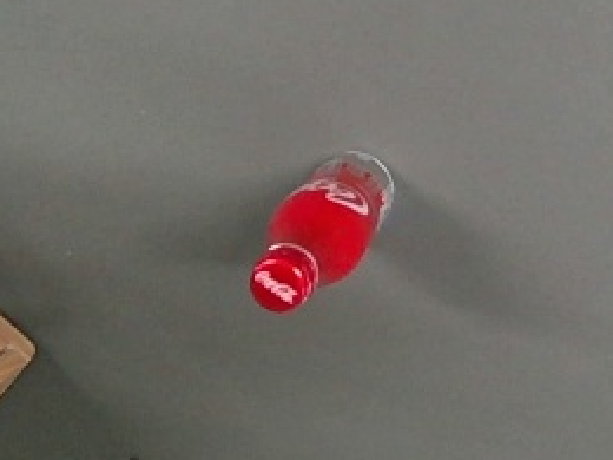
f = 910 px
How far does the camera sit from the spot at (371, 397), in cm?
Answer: I'd estimate 64.1 cm.
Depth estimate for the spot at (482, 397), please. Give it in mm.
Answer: Maybe 624 mm.
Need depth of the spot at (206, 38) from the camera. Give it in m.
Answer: Somewhere near 0.595 m.
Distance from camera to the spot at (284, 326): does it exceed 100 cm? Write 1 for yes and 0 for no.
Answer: 0
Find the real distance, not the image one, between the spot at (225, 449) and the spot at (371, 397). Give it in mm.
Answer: 114 mm or so.
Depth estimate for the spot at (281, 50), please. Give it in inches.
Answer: 23.1 in.
